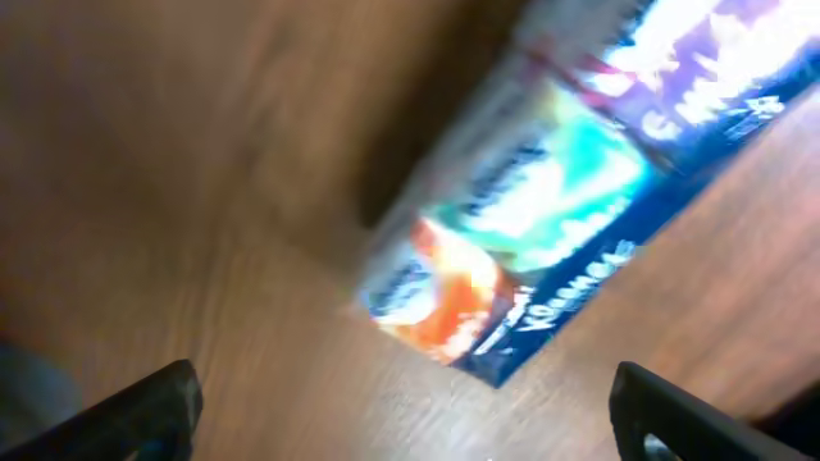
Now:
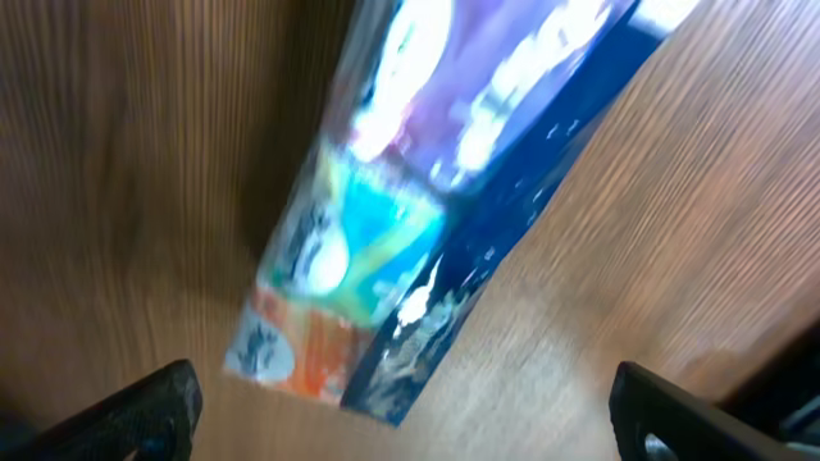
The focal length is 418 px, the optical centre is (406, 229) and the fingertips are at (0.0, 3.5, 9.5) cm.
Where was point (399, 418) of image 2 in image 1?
[500, 382]
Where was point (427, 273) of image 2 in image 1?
[615, 219]
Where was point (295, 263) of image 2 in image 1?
[481, 195]
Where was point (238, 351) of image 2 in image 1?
[372, 290]
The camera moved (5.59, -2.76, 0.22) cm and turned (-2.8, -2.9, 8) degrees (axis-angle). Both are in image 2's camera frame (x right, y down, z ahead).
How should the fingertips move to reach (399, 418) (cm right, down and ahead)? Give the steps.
Same point in image 1: (500, 382)
Lens distortion: small
Corrected for the turn = (500, 382) rotated by (2.8, 2.9, -8) degrees = (540, 345)
Disparity in x = 540 - 399 = 141 px
Pixels from centre = 540 - 406 = 134 px
Depth = (focal length · move right - pixels from centre · move ahead) / disparity = (418 · 5.59 - 134 · 0.22) / 141 = (2336.62 - 29.48) / 141 = 2307.14 / 141 = 16.4 cm
Right of the camera = (x - centre x) · depth / focal length = (399 - 406) · 16.4 / 418 = -0.3 cm
Down from the camera = (y - centre y) · depth / focal length = (418 - 229) · 16.4 / 418 = 7.4 cm
From the fingertips = (right, down, depth) - fingertips = (-0.3, 7.4, 16.4) - (0.0, 3.5, 9.5) = (-0.3, 3.9, 6.9) cm
Between the fingers? no
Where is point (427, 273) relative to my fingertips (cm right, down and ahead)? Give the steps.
Same point in image 1: (615, 219)
Lens distortion: small
Corrected for the turn = (615, 219) rotated by (2.8, 2.9, -8) degrees = (638, 167)
Disparity in x = 638 - 427 = 211 px
Pixels from centre = 638 - 406 = 232 px
Depth = (focal length · move right - pixels from centre · move ahead) / disparity = (418 · 5.59 - 232 · 0.22) / 211 = (2336.62 - 51.04) / 211 = 2285.58 / 211 = 10.8 cm
Right of the camera = (x - centre x) · depth / focal length = (427 - 406) · 10.8 / 418 = 0.5 cm
Down from the camera = (y - centre y) · depth / focal length = (273 - 229) · 10.8 / 418 = 1.1 cm
From the fingertips = (right, down, depth) - fingertips = (0.5, 1.1, 10.8) - (0.0, 3.5, 9.5) = (0.5, -2.4, 1.3) cm
Between the fingers? no
